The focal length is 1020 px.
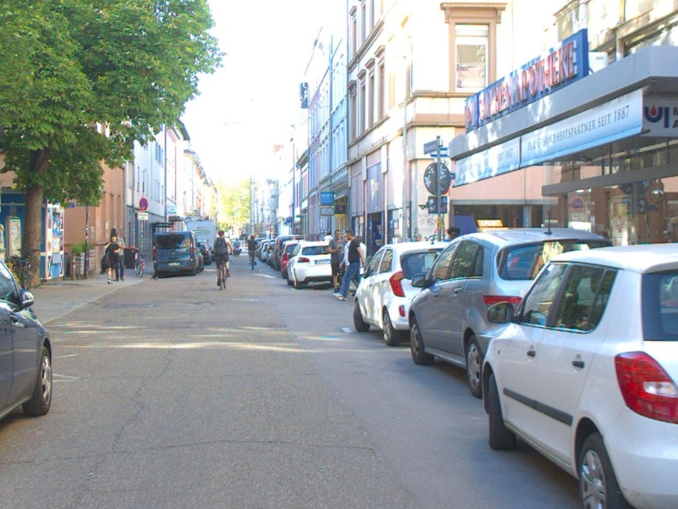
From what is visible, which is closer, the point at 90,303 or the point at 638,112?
the point at 638,112

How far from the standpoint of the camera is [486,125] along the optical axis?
1739cm

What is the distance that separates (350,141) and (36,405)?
42.6m

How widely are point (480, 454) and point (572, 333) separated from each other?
1823 mm

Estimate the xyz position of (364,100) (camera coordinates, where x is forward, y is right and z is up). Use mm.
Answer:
(46810, 1140, 6709)

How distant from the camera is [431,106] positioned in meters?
32.9

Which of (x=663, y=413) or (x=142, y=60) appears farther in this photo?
(x=142, y=60)

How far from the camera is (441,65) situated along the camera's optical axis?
108 ft

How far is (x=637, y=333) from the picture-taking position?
5.23 meters

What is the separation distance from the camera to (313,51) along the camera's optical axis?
70.5 m

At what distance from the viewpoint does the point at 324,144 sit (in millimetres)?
67305

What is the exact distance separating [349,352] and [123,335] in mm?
4235

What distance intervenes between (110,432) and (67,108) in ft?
67.0

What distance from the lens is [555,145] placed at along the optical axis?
1395 centimetres

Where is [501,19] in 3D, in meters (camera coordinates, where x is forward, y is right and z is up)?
(33.02, 5.18, 7.18)

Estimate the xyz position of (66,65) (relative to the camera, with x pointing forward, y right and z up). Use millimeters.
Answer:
(25022, -6805, 4493)

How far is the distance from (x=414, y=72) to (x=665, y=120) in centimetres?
2231

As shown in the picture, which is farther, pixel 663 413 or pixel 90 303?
pixel 90 303

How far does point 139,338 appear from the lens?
15799 mm

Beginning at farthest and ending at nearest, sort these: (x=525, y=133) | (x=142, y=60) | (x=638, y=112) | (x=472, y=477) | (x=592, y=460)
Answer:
1. (x=142, y=60)
2. (x=525, y=133)
3. (x=638, y=112)
4. (x=472, y=477)
5. (x=592, y=460)

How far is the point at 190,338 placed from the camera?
51.8 feet

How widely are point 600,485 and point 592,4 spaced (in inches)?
499

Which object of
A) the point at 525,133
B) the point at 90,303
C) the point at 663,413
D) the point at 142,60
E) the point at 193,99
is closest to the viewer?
the point at 663,413
